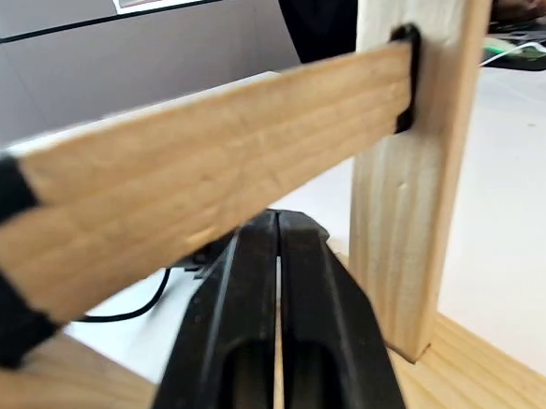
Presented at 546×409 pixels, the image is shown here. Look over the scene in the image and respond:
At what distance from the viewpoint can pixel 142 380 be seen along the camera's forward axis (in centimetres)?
8.3

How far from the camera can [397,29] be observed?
3.40 inches

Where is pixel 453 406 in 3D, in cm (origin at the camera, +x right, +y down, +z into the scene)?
(7.9, 8.9, 12.3)

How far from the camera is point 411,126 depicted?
9.5 cm

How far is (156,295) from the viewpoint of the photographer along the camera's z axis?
0.205m

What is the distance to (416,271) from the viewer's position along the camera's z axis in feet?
0.393

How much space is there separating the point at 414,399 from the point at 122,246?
0.142 m

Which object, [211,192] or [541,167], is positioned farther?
[541,167]

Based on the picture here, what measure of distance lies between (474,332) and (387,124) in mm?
131

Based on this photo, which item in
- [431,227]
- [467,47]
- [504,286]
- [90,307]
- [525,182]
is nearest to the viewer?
[90,307]

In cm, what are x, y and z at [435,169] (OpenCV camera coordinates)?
(5.4, -1.2, 9.6)

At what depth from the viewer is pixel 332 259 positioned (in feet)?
0.232

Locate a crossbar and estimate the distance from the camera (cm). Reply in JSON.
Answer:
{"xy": [210, 168], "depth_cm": 6.2}

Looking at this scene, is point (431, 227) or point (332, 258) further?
point (431, 227)

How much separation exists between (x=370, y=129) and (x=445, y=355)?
0.416ft

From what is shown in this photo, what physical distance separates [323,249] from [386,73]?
0.172ft

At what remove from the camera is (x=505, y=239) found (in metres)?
0.199

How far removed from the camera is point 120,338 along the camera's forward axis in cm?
18.1
